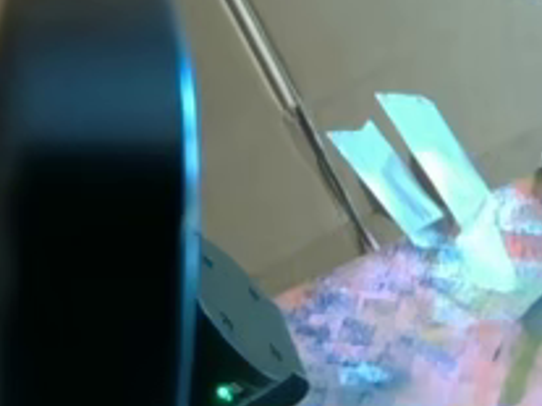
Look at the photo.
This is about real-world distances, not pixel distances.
distance between the point at (490, 182) and the point at (383, 263) - 6.3in
3D distance between the point at (318, 95) and the point at (472, 61) - 6.9in
foreground pick, the point at (223, 92) vs the point at (383, 263) - The point at (223, 92)
